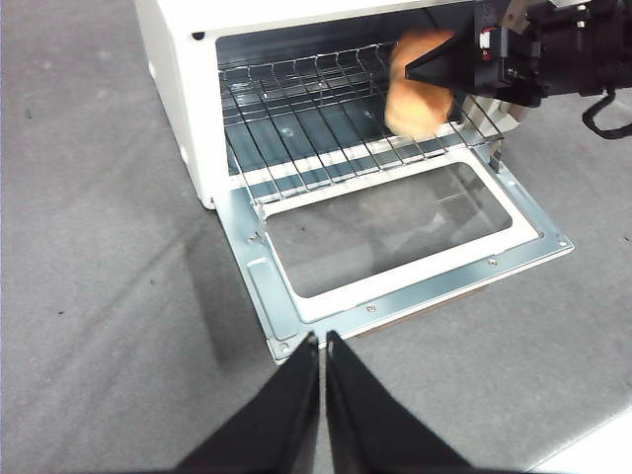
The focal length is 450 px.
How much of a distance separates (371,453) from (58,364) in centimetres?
34.7

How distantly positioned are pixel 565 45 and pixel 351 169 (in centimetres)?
20.3

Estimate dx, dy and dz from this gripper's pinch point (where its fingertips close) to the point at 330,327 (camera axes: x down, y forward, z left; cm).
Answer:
(3.8, 21.4, -0.4)

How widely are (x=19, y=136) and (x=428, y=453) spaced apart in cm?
51.9

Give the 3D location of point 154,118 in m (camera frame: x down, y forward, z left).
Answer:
(-0.128, 0.486, 0.182)

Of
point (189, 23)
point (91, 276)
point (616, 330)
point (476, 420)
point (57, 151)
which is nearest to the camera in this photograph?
point (189, 23)

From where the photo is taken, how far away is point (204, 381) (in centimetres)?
34.6

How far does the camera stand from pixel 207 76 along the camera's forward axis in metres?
0.29

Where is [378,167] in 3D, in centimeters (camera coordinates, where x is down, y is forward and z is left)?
(-7.1, 45.2, -5.6)

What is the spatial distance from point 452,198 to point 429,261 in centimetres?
12.3

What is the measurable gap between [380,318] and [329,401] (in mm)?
250

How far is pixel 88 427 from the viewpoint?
31.9 centimetres

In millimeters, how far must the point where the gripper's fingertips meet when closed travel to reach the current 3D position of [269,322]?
218

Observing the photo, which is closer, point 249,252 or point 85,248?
point 249,252

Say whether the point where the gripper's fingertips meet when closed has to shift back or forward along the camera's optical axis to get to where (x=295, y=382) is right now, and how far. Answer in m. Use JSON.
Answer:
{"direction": "back", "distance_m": 0.033}

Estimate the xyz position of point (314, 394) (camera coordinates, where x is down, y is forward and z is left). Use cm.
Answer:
(3.4, 9.8, 0.2)

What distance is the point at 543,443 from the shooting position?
35.0cm

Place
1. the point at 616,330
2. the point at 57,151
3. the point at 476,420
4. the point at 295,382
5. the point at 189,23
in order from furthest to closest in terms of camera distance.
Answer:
1. the point at 57,151
2. the point at 616,330
3. the point at 476,420
4. the point at 189,23
5. the point at 295,382

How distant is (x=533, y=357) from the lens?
389mm

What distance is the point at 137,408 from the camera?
33.0 cm

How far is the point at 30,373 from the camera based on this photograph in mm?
333

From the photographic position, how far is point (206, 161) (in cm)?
35.3

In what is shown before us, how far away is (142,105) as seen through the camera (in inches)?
19.50

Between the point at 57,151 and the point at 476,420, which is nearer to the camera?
the point at 476,420

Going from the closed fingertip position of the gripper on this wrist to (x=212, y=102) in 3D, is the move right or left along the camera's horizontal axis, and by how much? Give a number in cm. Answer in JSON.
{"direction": "left", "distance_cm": 7.7}

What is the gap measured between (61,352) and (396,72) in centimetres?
36.2

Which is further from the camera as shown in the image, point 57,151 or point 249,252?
point 57,151
